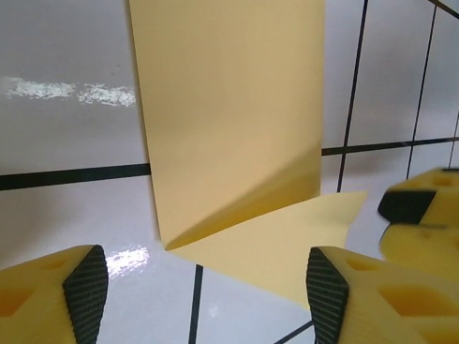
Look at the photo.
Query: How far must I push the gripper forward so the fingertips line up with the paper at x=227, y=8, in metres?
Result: 0.068
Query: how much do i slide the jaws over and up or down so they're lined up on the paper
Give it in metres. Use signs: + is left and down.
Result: [-0.007, -0.052]
